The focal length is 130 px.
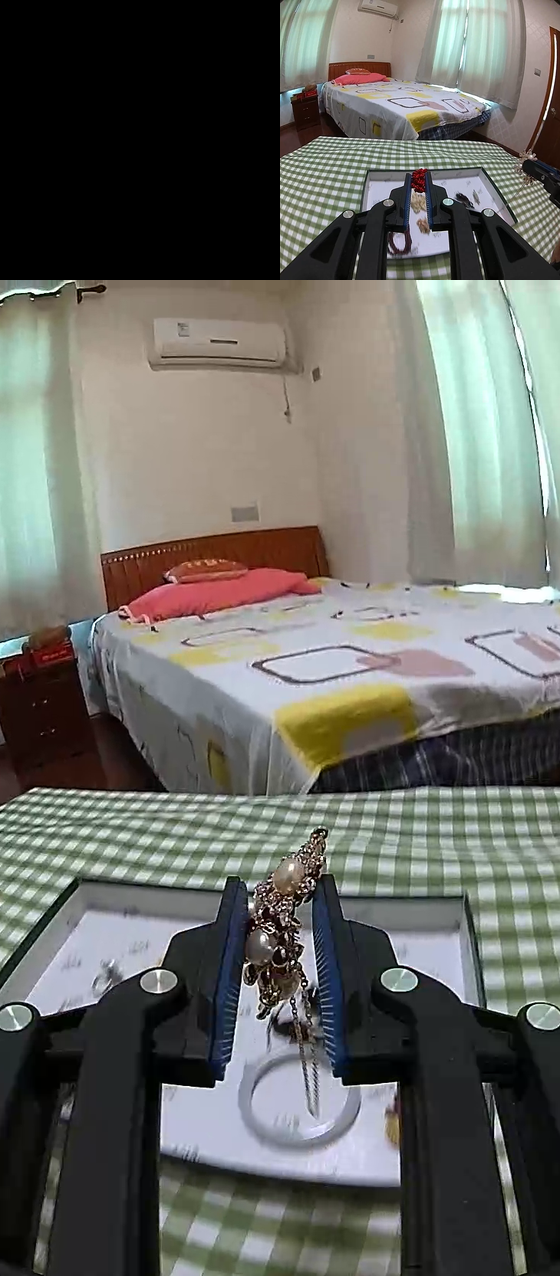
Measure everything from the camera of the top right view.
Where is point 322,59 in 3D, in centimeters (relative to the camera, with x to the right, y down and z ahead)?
(-154.5, -130.6, 137.7)

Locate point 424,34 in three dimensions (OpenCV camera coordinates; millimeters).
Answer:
(84, -1879, 1799)

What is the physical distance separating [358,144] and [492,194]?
506mm

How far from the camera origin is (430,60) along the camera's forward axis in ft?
5.973

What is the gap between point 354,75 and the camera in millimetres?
1711

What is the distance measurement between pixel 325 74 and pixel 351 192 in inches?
87.21

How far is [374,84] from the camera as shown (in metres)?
1.644

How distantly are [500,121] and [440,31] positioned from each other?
159.2 centimetres

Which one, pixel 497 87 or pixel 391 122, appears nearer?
pixel 391 122

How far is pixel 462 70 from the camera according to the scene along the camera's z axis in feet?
5.364

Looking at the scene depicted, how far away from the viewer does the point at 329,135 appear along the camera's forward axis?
1399mm

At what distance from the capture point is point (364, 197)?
0.795 ft

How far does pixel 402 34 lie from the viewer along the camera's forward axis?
81.85 inches

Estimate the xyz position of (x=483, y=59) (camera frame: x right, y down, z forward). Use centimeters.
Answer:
(82.3, -105.7, 133.8)

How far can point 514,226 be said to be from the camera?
21.5 cm

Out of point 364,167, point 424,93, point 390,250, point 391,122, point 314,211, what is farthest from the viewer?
point 424,93

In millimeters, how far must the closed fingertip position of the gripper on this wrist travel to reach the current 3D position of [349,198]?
226

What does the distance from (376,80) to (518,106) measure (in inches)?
83.24

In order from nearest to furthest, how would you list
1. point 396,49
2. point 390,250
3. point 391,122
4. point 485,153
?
point 390,250, point 485,153, point 391,122, point 396,49

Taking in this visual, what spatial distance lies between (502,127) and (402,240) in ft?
5.912

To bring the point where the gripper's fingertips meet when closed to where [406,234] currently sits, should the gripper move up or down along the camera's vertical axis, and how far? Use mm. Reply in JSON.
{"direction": "down", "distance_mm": 139}

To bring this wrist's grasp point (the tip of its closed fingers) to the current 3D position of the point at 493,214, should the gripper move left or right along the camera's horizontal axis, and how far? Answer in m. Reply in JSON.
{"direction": "right", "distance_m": 0.044}

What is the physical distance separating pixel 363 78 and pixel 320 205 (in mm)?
2035

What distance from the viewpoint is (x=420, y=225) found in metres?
0.224

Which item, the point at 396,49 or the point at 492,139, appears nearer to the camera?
the point at 492,139

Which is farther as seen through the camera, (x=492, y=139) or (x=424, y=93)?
(x=492, y=139)

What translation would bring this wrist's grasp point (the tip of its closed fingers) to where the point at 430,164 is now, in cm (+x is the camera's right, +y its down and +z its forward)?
(3.5, 3.8, 27.1)
